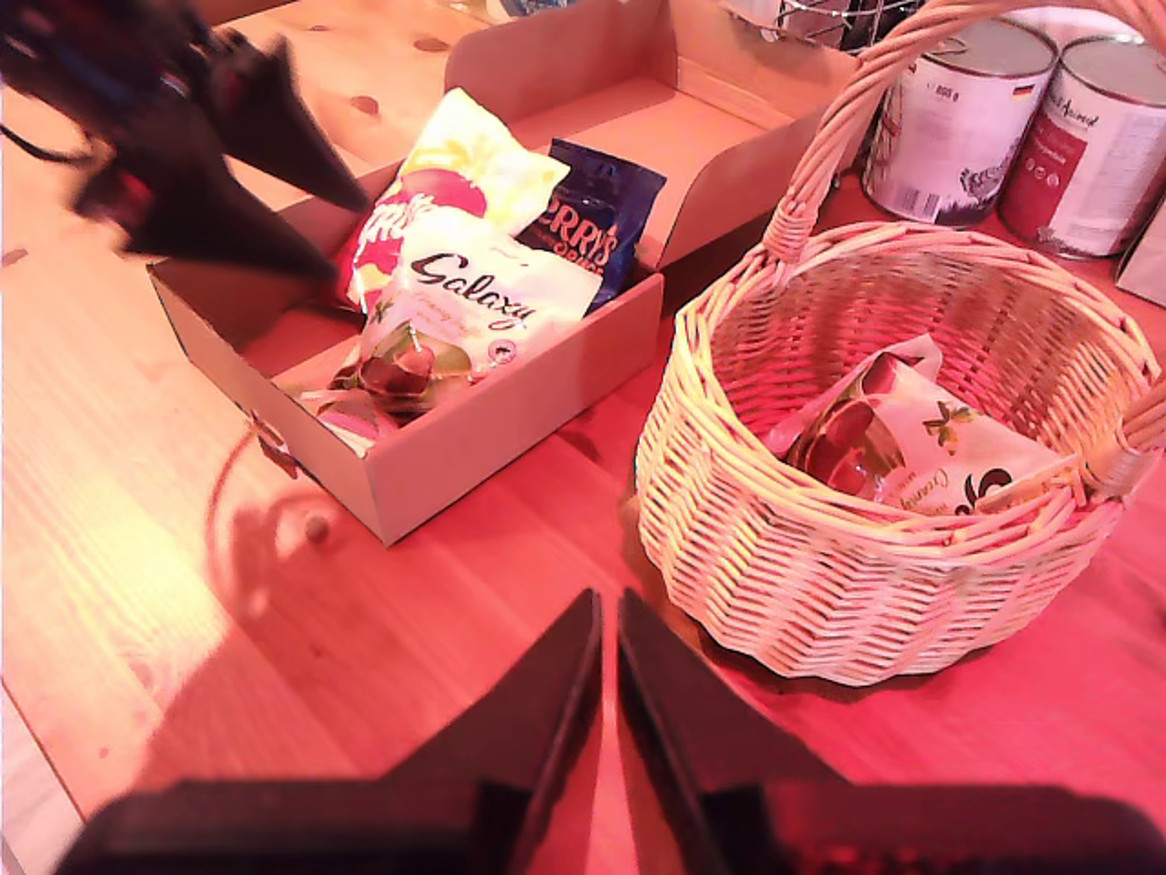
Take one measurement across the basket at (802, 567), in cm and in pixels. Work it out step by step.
Physical span ≈ 18.1 cm
Opposite edges: (761, 239), (1127, 505)
Span in pixels = √((1127 - 761)² + (505 - 239)²) = 452 px
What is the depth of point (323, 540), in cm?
40.5
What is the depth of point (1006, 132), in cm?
56.1
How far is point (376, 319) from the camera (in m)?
0.440
